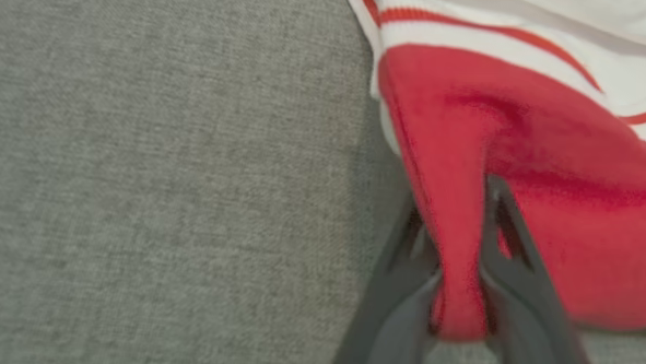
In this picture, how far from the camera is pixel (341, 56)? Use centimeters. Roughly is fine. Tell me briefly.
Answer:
The depth of pixel (341, 56) is 15 cm.
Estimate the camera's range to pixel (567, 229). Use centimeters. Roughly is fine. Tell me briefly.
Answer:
The range from the camera to pixel (567, 229) is 12 cm.
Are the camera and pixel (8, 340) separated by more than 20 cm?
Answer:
No
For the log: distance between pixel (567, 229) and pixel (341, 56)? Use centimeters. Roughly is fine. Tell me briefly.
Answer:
As the crow flies, pixel (567, 229) to pixel (341, 56) is 8 cm.
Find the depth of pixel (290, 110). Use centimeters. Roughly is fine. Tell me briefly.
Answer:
The camera sees pixel (290, 110) at a depth of 14 cm.
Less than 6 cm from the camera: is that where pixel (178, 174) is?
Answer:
No
